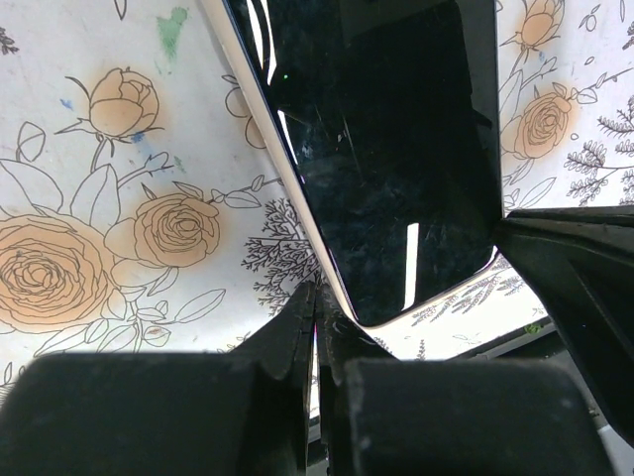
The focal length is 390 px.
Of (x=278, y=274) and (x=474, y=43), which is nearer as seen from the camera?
(x=474, y=43)

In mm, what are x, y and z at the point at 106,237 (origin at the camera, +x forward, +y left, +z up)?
(117, 65, 1)

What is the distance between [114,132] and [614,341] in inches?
6.04

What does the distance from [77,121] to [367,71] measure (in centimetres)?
7.9

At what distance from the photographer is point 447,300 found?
0.601ft

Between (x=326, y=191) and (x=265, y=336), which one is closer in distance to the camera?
(x=265, y=336)

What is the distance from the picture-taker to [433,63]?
11.2cm

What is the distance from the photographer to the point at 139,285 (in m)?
0.127

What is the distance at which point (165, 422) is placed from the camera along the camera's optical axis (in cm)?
3.1

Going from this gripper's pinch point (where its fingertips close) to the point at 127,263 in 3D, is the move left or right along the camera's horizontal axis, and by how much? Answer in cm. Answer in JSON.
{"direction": "left", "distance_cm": 5.9}

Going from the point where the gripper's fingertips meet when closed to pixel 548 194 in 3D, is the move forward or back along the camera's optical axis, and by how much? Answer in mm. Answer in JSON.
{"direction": "forward", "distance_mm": 26}

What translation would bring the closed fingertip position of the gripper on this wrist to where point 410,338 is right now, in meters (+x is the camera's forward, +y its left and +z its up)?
(0.037, -0.047, -0.028)

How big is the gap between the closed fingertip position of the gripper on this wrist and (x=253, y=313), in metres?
0.025

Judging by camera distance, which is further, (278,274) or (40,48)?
(278,274)

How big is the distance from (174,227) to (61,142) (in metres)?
0.038

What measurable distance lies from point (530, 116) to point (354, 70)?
88mm

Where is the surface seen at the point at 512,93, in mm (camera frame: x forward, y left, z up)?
(144, -73, 56)

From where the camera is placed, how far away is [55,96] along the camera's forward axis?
9.7cm

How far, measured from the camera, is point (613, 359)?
113 mm

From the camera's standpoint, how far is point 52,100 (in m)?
0.097

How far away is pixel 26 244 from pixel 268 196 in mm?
72

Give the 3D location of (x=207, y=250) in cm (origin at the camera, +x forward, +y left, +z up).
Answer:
(13.0, 3.7, -0.3)

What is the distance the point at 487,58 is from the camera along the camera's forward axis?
120 millimetres

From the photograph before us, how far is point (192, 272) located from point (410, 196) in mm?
79

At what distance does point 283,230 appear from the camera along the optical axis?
0.137 m

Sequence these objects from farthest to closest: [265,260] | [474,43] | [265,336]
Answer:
[265,260] → [474,43] → [265,336]

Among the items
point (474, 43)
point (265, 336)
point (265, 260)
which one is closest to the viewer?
point (265, 336)
